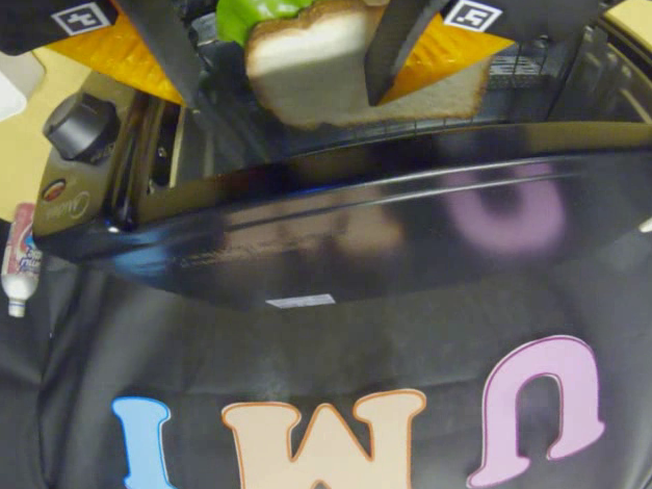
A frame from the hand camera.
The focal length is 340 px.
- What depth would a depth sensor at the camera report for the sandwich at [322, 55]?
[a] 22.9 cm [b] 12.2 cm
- b
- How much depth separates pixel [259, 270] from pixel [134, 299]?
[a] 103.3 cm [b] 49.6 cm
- b
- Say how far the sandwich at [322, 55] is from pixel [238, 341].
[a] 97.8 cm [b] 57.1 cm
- b
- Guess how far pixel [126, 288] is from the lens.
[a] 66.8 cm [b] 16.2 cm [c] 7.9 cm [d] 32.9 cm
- a
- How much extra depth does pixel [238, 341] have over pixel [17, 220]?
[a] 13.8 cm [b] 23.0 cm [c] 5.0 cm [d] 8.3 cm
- b
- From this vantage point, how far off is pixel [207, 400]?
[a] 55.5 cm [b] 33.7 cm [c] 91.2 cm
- a
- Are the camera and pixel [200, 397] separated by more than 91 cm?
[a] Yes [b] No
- b
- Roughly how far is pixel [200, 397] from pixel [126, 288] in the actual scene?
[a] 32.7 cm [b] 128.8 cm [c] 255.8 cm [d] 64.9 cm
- a
